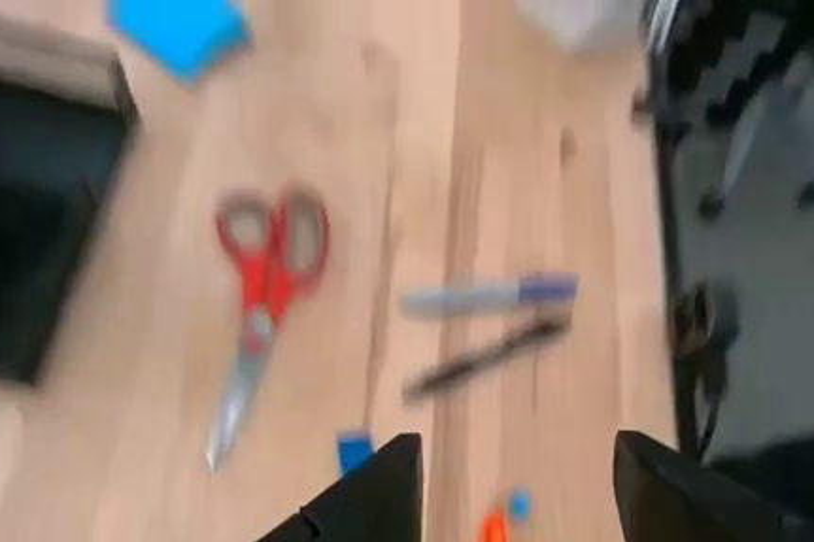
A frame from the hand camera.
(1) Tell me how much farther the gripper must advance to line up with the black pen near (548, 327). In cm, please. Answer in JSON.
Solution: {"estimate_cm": 33}
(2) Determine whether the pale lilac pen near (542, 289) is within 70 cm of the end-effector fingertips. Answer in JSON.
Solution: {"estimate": true}
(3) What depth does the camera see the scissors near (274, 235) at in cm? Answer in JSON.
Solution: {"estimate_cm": 41}
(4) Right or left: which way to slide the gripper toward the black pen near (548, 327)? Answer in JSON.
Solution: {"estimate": "right"}
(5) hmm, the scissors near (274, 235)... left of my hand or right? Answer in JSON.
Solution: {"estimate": "left"}
